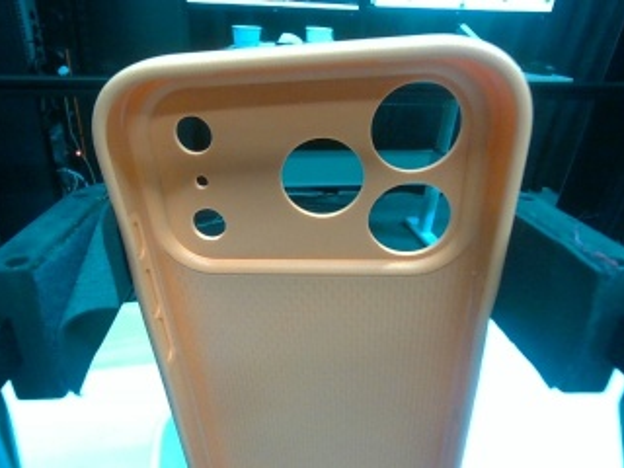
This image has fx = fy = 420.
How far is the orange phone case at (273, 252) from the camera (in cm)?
8.4
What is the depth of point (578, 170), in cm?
129.7
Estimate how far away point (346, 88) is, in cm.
7.5
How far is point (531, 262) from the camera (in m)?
0.080
